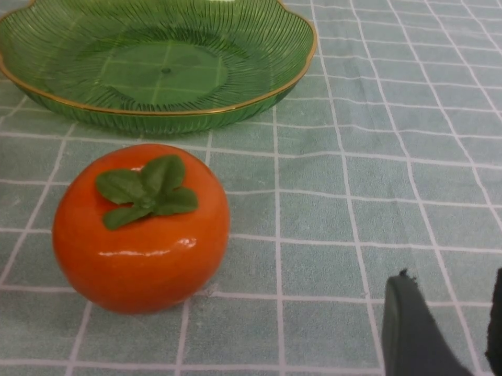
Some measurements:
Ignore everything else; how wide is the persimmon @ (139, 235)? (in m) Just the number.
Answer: 0.084
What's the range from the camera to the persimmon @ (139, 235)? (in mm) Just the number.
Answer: 203
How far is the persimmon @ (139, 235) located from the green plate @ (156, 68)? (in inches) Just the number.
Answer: 9.3
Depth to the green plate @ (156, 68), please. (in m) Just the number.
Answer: 0.400
